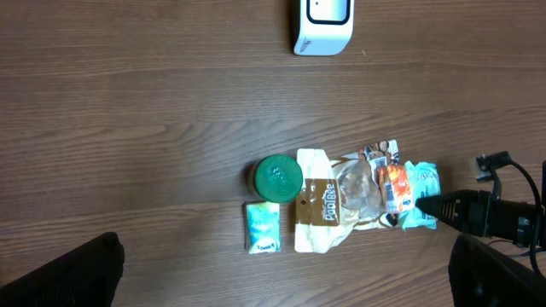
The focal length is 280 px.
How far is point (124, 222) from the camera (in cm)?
40.0
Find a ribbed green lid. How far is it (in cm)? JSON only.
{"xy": [277, 175], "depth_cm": 36.9}
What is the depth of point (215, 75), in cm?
45.0
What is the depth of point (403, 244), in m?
0.499
